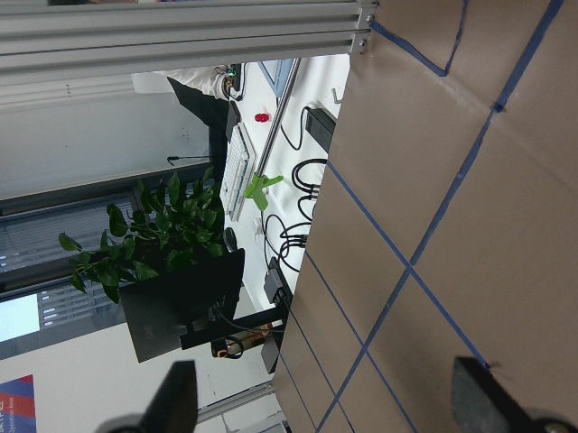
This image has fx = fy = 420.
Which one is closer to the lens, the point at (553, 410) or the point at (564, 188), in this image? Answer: The point at (564, 188)
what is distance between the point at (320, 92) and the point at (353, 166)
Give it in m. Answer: 0.250 meters
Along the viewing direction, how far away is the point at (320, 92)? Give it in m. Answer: 0.827 meters
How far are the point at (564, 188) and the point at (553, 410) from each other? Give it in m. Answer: 0.232 meters
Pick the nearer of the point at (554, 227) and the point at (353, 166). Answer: The point at (554, 227)
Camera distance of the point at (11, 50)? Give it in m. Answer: 0.374 meters
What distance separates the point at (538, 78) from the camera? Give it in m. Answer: 0.358 meters
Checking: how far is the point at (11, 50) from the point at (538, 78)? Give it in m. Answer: 0.464 meters
